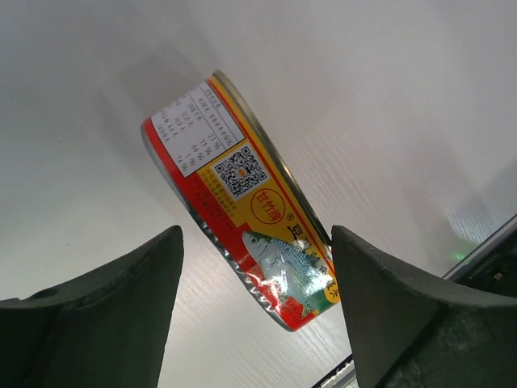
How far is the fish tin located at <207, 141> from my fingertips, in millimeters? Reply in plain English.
The fish tin located at <207, 141> lies roughly 50 millimeters from the fingertips.
